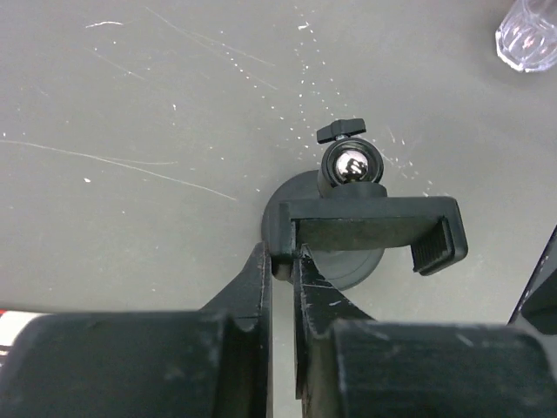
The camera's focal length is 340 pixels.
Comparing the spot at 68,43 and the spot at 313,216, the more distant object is the spot at 68,43.
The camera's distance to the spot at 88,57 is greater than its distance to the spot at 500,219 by 2 in.
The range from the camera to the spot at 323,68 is 14 in.
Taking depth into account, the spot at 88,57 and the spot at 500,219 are 18 in apart.
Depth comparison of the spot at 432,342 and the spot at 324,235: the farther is the spot at 324,235.
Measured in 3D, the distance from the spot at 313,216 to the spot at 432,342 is 4 in.
